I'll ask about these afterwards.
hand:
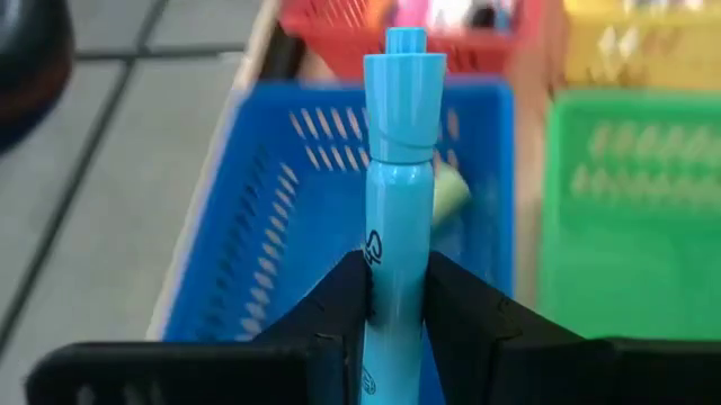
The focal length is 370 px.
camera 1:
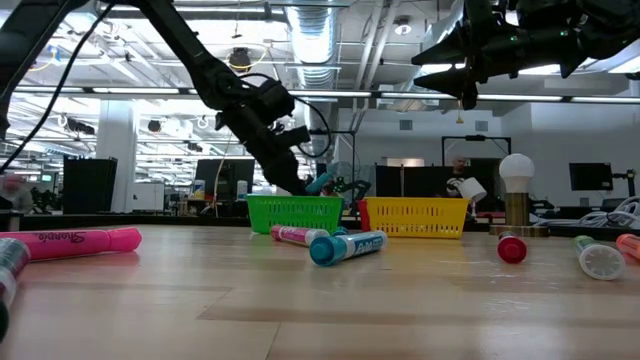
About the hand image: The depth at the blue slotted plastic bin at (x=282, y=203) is 18.3 cm.
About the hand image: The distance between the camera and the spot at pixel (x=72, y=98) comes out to 156.9 cm.
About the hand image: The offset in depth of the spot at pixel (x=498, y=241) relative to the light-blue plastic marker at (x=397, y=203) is 3.2 cm.
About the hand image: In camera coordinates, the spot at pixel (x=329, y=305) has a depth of 7.0 cm.
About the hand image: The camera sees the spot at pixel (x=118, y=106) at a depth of 147.4 cm.
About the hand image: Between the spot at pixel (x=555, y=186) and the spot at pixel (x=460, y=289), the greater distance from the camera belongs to the spot at pixel (x=555, y=186).
